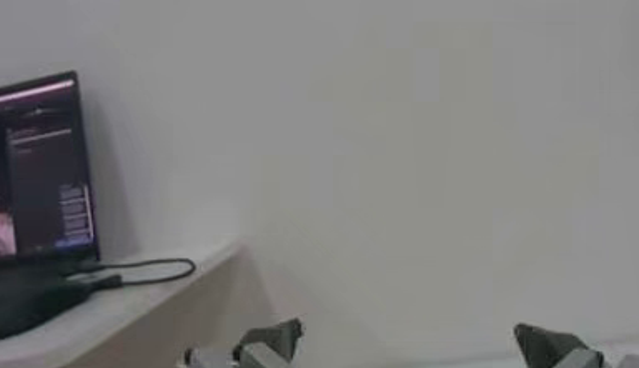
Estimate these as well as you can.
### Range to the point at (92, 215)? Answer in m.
0.745 m from the camera.

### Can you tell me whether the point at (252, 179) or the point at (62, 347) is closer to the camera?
The point at (62, 347) is the nearer one.

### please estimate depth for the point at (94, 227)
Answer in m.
0.744 m, roughly.

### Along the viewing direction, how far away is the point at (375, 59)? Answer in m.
0.663 m or so.

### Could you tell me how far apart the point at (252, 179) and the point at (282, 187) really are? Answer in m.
~0.041 m

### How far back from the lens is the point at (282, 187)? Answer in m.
It's about 0.714 m away.

